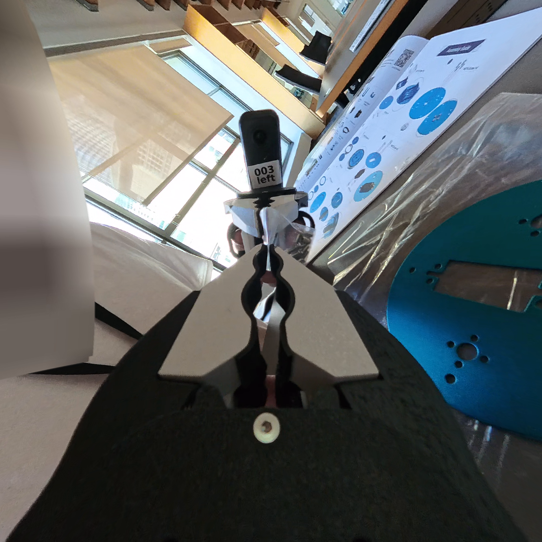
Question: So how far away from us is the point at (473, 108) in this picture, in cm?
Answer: around 18 cm

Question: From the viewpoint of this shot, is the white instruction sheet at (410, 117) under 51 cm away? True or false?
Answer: true

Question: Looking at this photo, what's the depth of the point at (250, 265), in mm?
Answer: around 112 mm

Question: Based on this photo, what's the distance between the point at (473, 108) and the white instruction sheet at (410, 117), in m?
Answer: around 0.09 m

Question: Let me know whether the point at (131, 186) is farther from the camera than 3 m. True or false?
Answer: false

